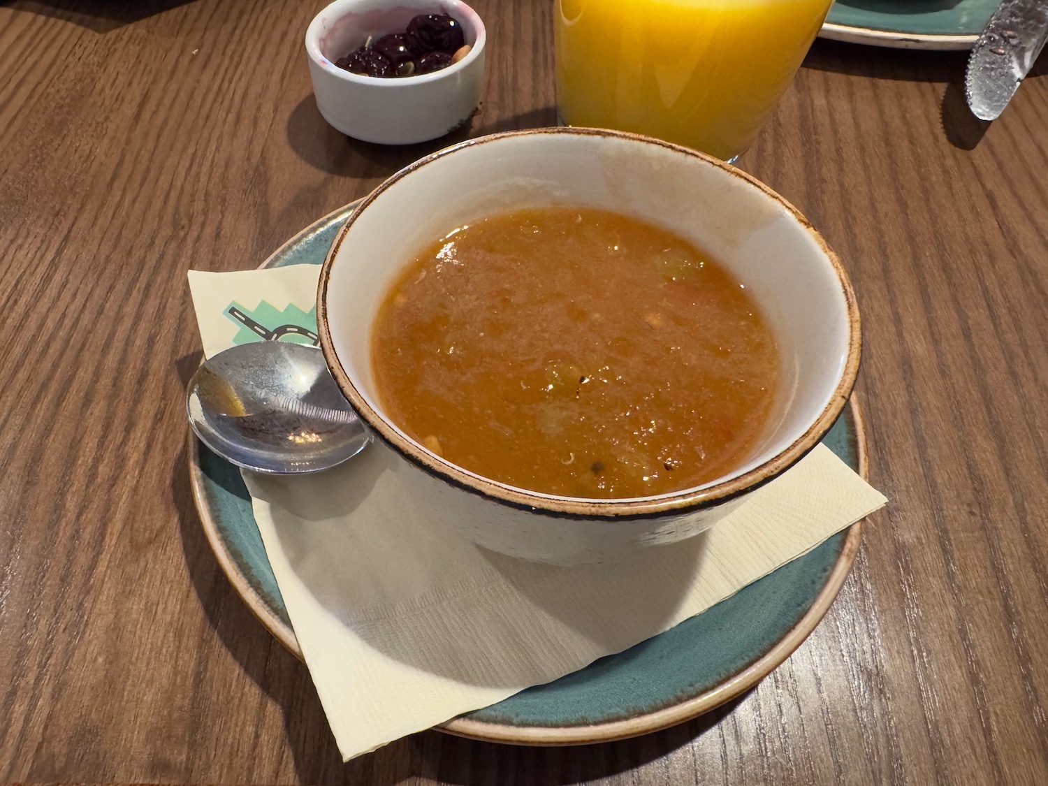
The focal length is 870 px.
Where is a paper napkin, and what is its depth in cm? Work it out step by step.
Location: (462, 595)
Edge pixels: (263, 532), (871, 511)
Size in the image = √((871 − 263)² + (532 − 511)²) = 608 px
Actual size ≈ 14.7 cm
Depth = focal length × actual size / size in the image = 870 × 14.7 / 608 = 21.0 cm
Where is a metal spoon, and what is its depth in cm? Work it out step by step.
Location: (274, 410)
Edge pixels: (190, 383), (370, 439)
Size in the image = √((370 − 190)² + (439 − 383)²) = 189 px
Actual size ≈ 5.1 cm
Depth = focal length × actual size / size in the image = 870 × 5.1 / 189 = 23.5 cm
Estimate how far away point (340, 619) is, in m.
0.201
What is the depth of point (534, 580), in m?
0.210
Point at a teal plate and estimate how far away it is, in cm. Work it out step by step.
Location: (603, 682)
Edge pixels: (200, 504), (782, 661)
Size in the image = √((782 − 200)² + (661 − 504)²) = 603 px
Actual size ≈ 13.9 cm
Depth = focal length × actual size / size in the image = 870 × 13.9 / 603 = 20.1 cm
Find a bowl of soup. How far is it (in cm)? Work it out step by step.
Location: (586, 337)
Edge pixels: (318, 312), (854, 362)
Size in the image = √((854 − 318)² + (362 − 312)²) = 538 px
Actual size ≈ 13.4 cm
Depth = focal length × actual size / size in the image = 870 × 13.4 / 538 = 21.7 cm
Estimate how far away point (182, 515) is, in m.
0.240
